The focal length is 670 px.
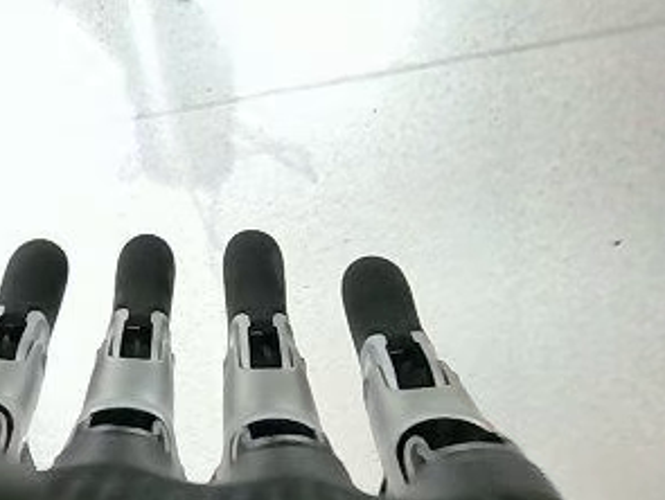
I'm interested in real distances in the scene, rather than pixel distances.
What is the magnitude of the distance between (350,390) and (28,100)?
1.421ft

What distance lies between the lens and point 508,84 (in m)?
0.599

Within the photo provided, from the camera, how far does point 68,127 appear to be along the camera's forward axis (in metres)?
0.578

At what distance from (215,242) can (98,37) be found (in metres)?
0.216

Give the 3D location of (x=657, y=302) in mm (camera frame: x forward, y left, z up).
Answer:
(685, -273, -48)

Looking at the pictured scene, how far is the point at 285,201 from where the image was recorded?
0.630m

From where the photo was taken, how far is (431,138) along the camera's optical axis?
2.018ft

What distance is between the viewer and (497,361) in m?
0.714

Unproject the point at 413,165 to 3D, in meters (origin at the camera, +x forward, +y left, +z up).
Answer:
(0.624, -0.066, 0.073)

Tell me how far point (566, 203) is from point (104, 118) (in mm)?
404

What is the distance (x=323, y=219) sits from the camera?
640mm

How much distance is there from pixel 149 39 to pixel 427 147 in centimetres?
25.3

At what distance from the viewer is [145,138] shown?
0.591 m

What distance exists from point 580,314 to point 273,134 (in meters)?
0.325

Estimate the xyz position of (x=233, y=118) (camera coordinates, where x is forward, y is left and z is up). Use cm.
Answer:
(59.2, 8.6, 11.7)

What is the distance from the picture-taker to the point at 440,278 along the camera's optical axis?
0.674 m

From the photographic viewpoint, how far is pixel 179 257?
0.644 m

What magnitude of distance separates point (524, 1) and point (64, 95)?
375 millimetres
